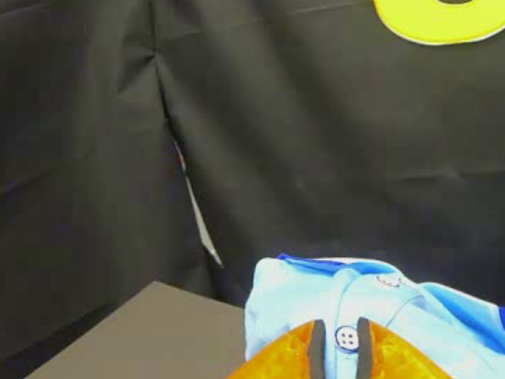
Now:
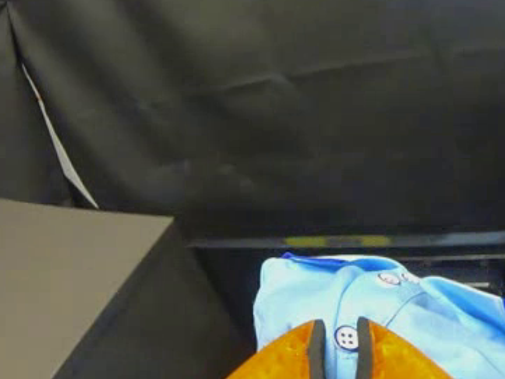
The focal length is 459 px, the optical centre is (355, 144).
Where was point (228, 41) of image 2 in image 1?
[405, 130]
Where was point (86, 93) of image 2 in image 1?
[237, 161]
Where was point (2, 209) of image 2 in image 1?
[169, 300]
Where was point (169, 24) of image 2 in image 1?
[343, 104]
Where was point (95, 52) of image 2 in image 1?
[255, 122]
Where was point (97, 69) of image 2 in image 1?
[254, 139]
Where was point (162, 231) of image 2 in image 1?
hidden
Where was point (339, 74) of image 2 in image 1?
out of view
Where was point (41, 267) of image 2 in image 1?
out of view
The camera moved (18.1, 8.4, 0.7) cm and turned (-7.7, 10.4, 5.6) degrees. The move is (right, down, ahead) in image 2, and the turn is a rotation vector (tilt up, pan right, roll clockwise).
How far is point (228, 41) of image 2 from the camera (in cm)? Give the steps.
Same point in image 1: (405, 130)
Lens distortion: too large to triangulate
Estimated depth ~ 87.4 cm
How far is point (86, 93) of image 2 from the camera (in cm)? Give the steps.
Same point in image 1: (237, 161)
Lens distortion: too large to triangulate
Estimated depth ~ 91.2 cm
